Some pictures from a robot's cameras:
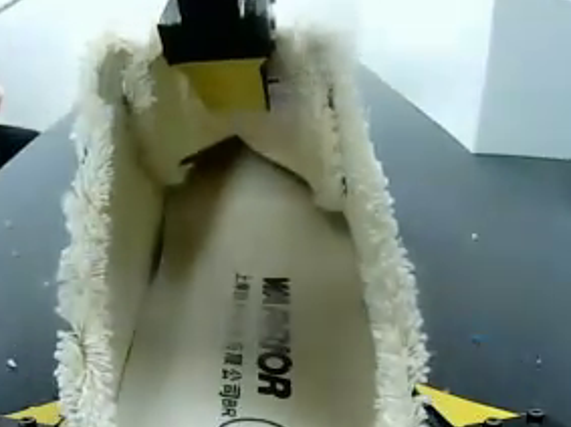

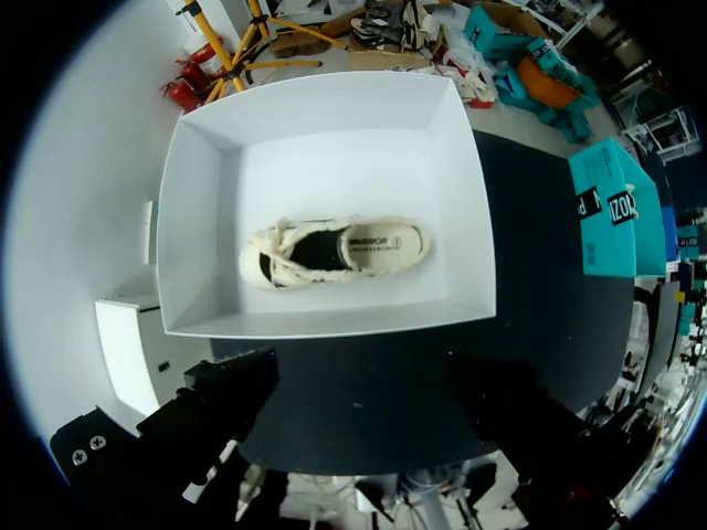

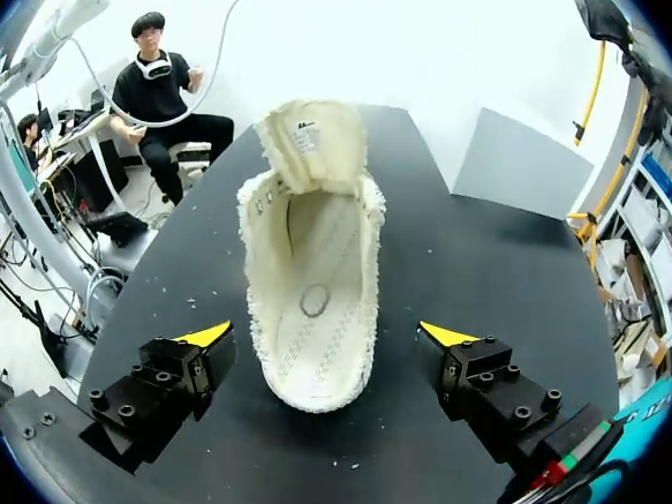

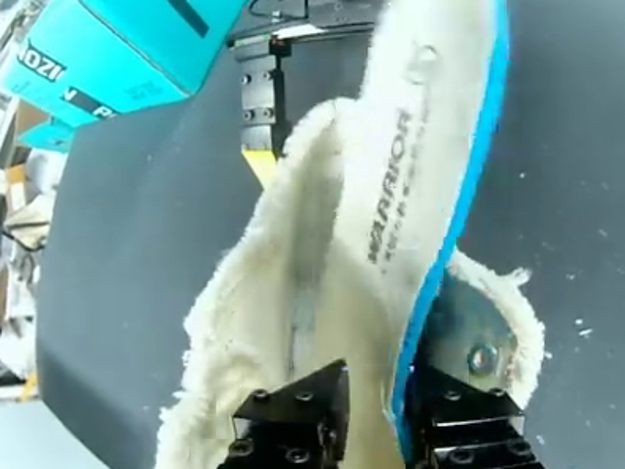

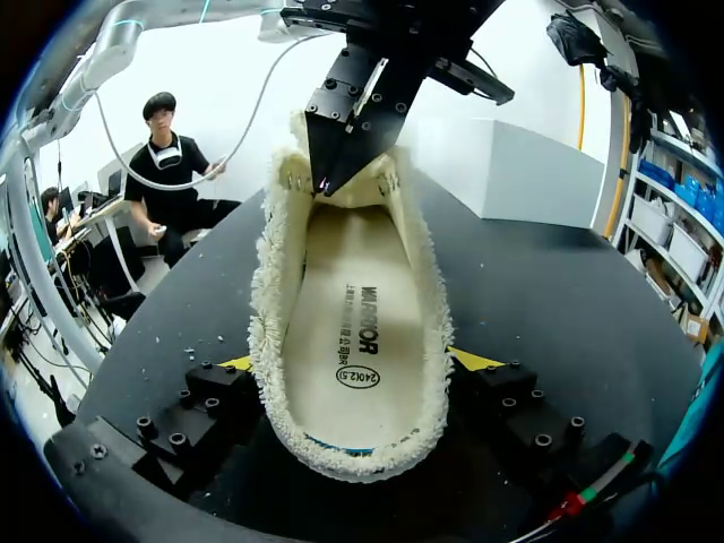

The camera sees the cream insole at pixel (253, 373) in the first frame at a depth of 102 millimetres.
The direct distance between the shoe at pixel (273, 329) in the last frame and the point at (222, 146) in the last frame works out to 1743 millimetres.
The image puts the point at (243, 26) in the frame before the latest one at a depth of 268 millimetres.
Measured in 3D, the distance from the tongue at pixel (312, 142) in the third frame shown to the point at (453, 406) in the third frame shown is 199 millimetres.
